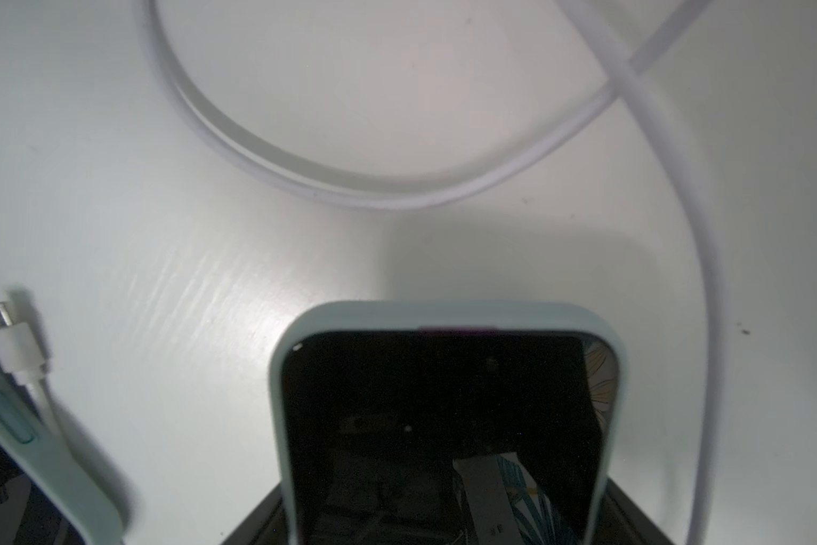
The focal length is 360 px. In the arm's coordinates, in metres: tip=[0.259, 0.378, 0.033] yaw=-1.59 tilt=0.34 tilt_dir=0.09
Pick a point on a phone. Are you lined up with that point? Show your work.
Phone: pixel (401, 537)
Going straight down, the gripper lands at: (446, 494)
Error right in the picture: about -0.010 m
Error up in the picture: about -0.001 m
Picture right, in the arm's axes = (cos(yaw), sin(yaw)) = (cos(-1.59), sin(-1.59)) = (-0.019, -1.000)
Picture up, in the arm's axes = (-sin(yaw), cos(yaw)) = (1.000, -0.019)
Move = error right * picture right + error up * picture up = -0.010 * (-0.019, -1.000) + (-0.001) * (1.000, -0.019) = (-0.001, 0.010) m
New position = tip + move = (0.259, 0.378) + (-0.001, 0.010) = (0.258, 0.388) m
Distance to move = sqrt((-0.001)^2 + 0.010^2) = 0.010 m
Lined up (within 0.02 m)? 0.010 < 0.02, so yes
